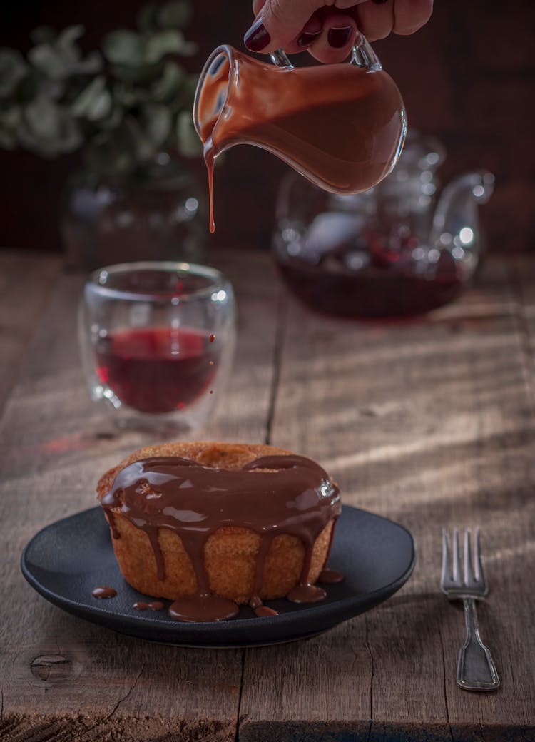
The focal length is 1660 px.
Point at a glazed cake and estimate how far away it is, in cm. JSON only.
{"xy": [220, 526], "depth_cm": 77.0}
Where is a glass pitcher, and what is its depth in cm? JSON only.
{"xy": [304, 115], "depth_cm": 77.5}
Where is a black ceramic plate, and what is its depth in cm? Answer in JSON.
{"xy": [95, 564], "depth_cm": 81.5}
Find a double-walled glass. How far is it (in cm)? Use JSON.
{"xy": [158, 342], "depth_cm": 103.2}
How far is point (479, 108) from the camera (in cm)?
158.6
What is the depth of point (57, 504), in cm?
93.3
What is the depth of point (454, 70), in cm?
156.8
